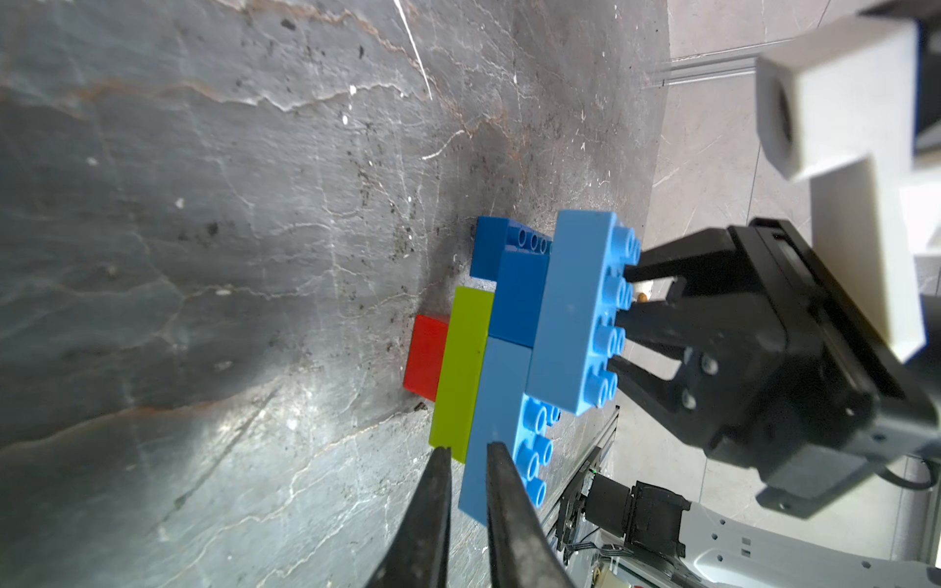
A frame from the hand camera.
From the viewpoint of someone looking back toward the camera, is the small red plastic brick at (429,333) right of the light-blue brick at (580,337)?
Yes.
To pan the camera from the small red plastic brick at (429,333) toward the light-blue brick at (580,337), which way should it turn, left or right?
Right.
